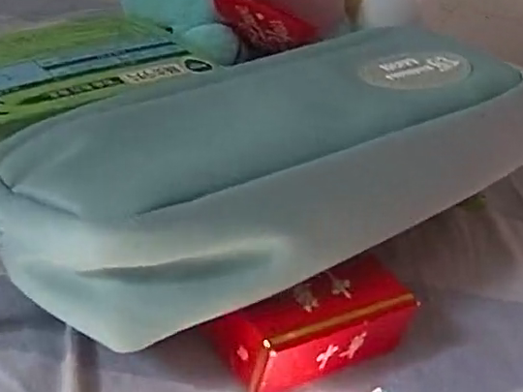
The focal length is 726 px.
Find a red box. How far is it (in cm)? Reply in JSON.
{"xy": [312, 326], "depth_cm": 19.8}
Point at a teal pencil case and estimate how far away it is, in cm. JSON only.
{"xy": [254, 170], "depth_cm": 19.2}
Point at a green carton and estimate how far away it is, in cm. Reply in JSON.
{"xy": [21, 81], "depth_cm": 23.9}
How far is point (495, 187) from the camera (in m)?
0.347
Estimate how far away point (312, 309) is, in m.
0.203
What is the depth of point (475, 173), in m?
0.249
